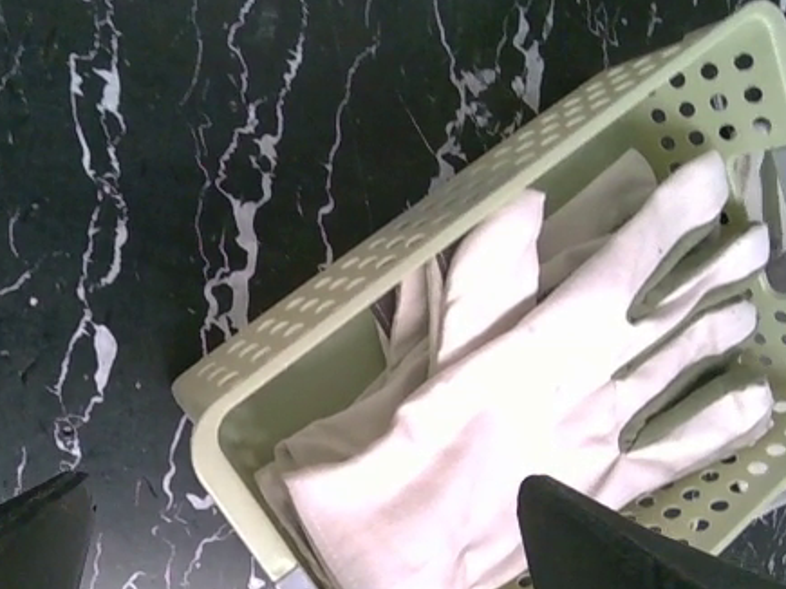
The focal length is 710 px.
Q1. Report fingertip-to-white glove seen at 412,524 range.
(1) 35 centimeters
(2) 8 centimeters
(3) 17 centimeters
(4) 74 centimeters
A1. (3)

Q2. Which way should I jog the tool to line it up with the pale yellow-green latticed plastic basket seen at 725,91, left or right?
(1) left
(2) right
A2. (2)

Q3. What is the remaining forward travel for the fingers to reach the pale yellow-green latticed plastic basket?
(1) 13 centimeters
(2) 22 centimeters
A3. (2)

